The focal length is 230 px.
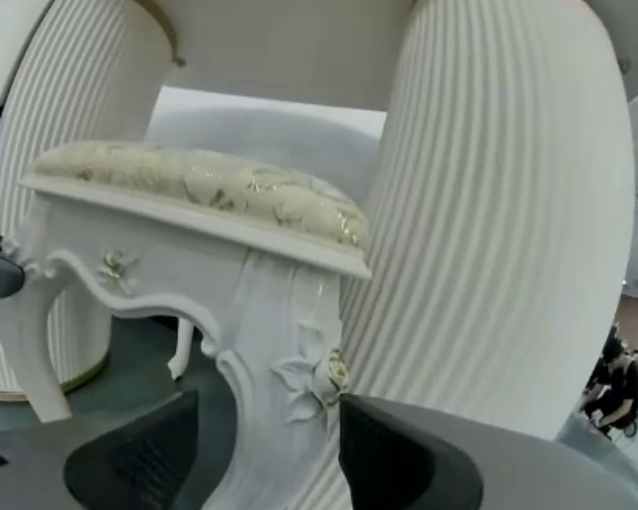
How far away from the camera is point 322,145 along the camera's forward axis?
0.571 meters

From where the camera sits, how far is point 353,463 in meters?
0.072

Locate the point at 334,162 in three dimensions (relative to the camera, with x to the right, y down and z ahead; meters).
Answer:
(0.042, -0.223, 0.572)

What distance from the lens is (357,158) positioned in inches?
22.50

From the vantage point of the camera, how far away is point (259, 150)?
56.5 cm

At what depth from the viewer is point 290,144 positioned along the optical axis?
0.569 m

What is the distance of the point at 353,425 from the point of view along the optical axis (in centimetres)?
7.5

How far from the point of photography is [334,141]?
572 millimetres

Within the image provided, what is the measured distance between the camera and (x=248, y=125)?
22.26 inches

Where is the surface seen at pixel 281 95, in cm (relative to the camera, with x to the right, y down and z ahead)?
(-7.2, -37.5, 50.4)

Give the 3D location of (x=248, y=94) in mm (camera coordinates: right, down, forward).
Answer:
(-151, -393, 504)

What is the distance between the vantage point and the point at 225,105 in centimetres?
52.4
